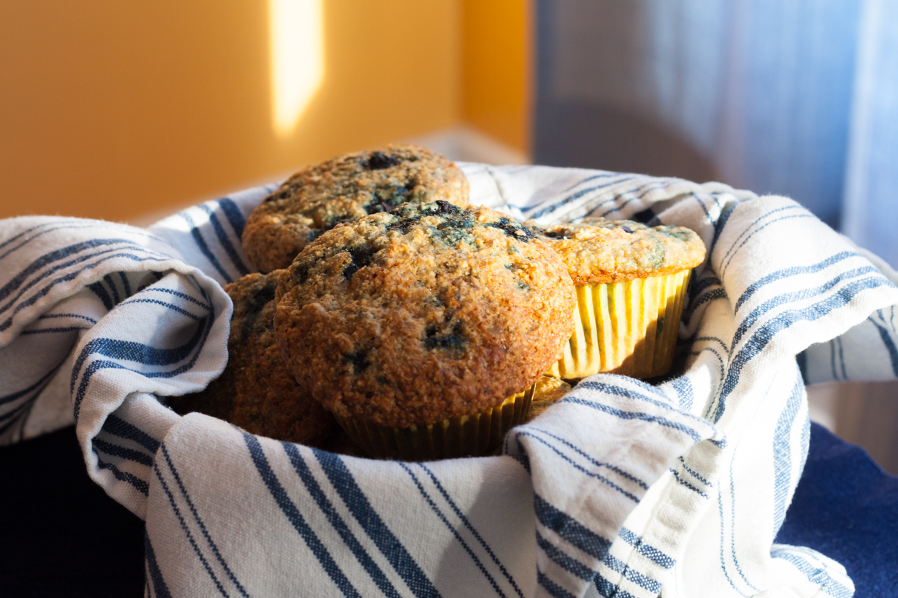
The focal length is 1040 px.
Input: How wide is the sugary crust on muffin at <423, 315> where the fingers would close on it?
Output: About 8.1 cm.
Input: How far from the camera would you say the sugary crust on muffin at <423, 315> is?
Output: About 28.0 cm.
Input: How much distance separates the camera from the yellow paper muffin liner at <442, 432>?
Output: About 28.3 cm.
